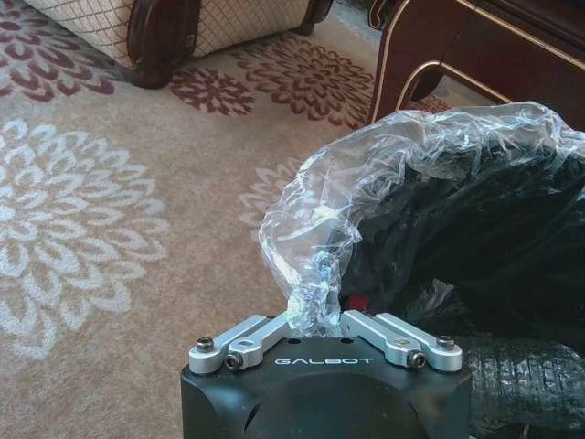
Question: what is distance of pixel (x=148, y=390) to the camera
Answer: 16.8 in

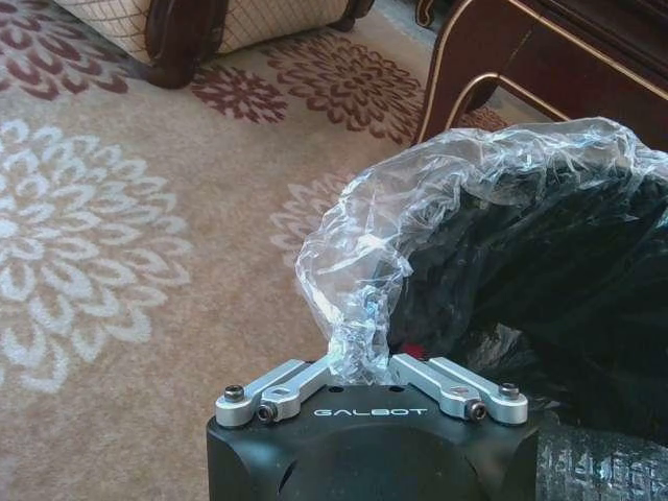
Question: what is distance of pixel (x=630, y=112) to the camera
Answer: 23.6 in

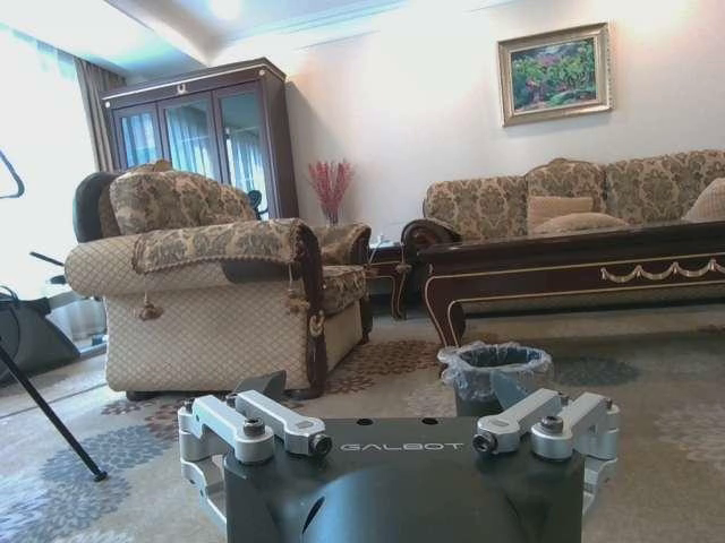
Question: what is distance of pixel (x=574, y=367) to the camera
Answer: 67.5 in

